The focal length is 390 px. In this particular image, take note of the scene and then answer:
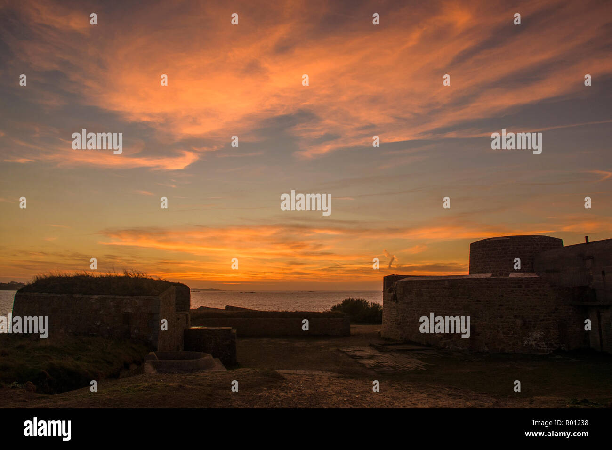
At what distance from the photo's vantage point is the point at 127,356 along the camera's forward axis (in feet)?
36.9

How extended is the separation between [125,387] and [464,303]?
51.0ft

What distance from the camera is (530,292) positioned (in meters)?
17.4

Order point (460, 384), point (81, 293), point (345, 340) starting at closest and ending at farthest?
point (460, 384), point (81, 293), point (345, 340)

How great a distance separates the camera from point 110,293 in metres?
13.2

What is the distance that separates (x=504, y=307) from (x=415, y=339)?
4.89 m

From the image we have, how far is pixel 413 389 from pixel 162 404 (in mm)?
6237

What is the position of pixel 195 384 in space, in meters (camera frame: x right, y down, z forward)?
(-2.35, 3.38, 8.20)

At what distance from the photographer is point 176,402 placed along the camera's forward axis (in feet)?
21.2

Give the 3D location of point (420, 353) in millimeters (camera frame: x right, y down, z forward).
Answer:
(5173, 5813, 17547)

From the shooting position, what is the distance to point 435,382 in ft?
36.9

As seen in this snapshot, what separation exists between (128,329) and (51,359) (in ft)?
10.9

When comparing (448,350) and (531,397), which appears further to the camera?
(448,350)

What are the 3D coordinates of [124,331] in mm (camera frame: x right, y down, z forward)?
(-5912, 3467, 12648)

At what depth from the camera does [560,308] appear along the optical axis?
17.3 m

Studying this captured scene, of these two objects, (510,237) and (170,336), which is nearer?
(170,336)

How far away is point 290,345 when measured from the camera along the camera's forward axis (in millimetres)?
19969

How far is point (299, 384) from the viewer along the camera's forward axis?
30.7 ft

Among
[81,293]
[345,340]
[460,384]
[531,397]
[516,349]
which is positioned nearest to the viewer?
[531,397]

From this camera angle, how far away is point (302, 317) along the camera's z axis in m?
25.2

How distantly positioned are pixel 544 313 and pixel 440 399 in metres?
11.3

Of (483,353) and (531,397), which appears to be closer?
(531,397)

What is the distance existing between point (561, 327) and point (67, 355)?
18.9 meters
